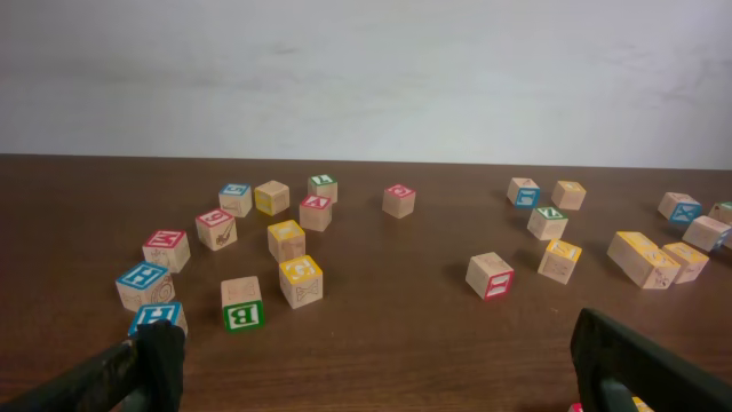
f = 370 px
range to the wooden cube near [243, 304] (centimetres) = 29.5
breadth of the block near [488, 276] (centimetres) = 4.8
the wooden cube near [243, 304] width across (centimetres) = 3.1
